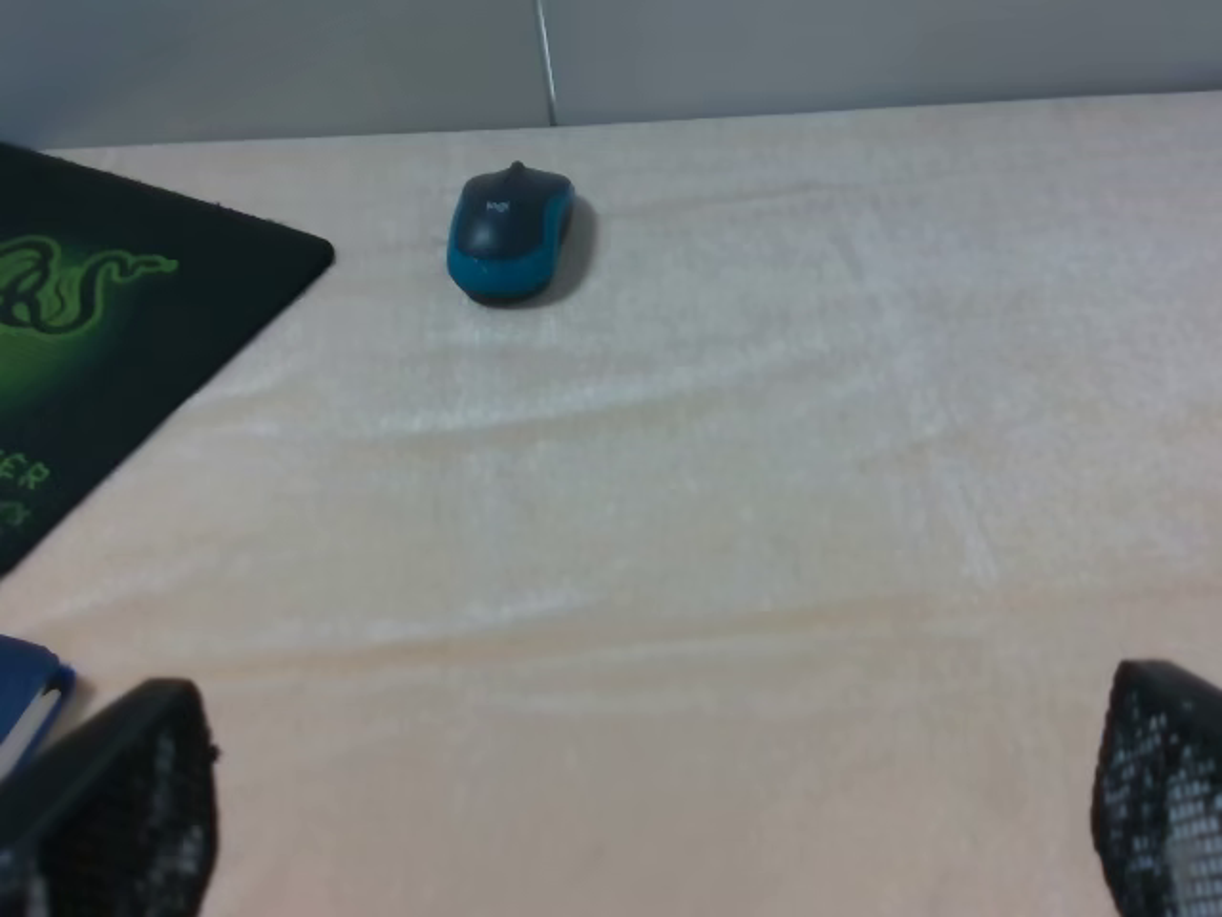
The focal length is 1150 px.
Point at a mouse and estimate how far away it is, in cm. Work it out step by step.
Position in the image: (516, 211)
Opposite edges: (486, 304), (527, 167)
Size in the image = sqrt((527 - 486)**2 + (304 - 167)**2) = 143 px
Real size ~ 7.5 cm
Distance from the camera = focal length * real size / size in the image = 1150 * 7.5 / 143 = 60.3 cm
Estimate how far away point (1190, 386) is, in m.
0.489
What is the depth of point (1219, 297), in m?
0.525
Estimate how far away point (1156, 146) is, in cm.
60.7
